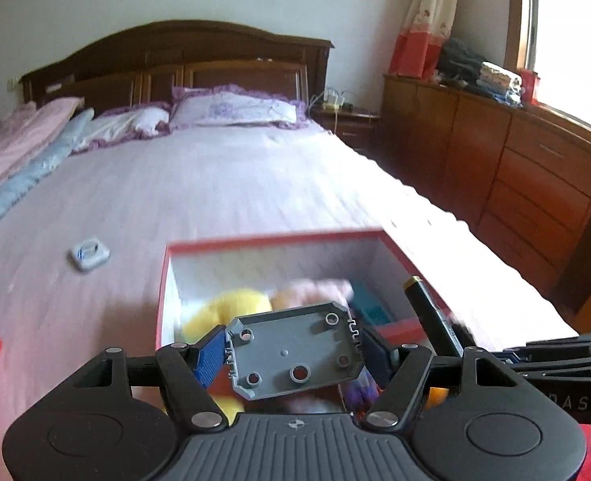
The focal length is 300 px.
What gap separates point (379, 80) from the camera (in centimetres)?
189.5

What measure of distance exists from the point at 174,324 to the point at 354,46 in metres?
2.10

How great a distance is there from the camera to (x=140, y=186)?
0.71 metres

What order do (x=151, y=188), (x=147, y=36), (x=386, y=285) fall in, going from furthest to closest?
(x=147, y=36) > (x=151, y=188) > (x=386, y=285)

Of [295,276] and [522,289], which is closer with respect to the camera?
[295,276]

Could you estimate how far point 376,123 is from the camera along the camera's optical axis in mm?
1731

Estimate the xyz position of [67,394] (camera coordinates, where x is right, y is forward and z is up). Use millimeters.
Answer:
(-60, 53, -39)

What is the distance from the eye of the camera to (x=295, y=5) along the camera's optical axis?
1.48m

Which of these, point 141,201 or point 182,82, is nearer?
point 141,201

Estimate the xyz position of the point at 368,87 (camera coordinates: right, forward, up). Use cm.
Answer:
(52.3, 190.8, 110.6)

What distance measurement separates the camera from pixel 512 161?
1.07m

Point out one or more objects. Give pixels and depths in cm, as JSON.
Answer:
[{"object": "dark wooden headboard", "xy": [178, 50], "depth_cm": 144.0}]

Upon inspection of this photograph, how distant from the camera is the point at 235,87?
5.105 feet

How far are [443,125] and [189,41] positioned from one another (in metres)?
1.57

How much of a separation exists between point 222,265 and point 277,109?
137.1cm

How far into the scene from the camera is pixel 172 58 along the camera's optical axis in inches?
57.30

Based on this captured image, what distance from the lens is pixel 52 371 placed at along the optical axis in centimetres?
24.2

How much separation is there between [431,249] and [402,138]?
4.996ft
